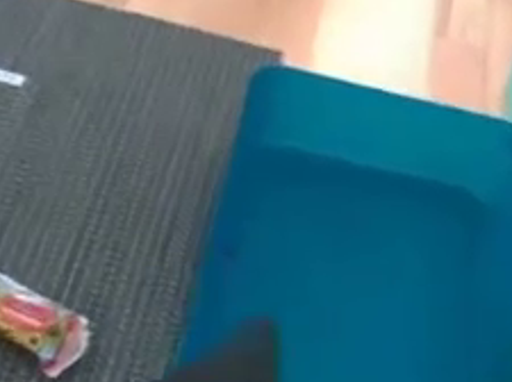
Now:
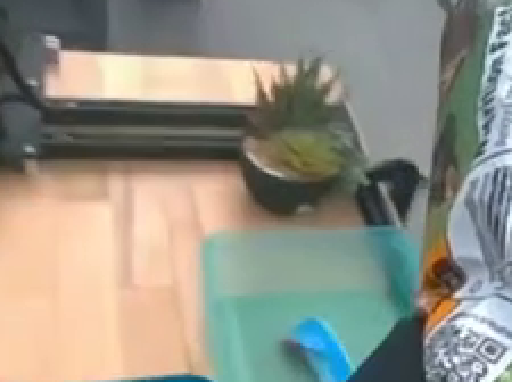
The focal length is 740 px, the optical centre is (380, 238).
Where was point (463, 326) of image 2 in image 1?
moved
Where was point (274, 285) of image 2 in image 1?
out of view
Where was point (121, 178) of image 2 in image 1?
out of view
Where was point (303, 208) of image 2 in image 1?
out of view
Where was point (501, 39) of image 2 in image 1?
out of view
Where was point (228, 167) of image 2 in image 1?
out of view
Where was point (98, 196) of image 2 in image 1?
out of view
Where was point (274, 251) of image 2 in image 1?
out of view
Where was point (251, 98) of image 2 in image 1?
out of view
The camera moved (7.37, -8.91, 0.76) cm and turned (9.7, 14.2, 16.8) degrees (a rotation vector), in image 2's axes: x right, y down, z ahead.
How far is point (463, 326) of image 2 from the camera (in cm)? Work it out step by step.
In image 1: it moved, so can't triangulate
Estimated depth: about 8.7 cm
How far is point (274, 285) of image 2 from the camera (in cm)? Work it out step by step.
In image 1: out of view, so can't triangulate
Estimated depth: about 63.3 cm
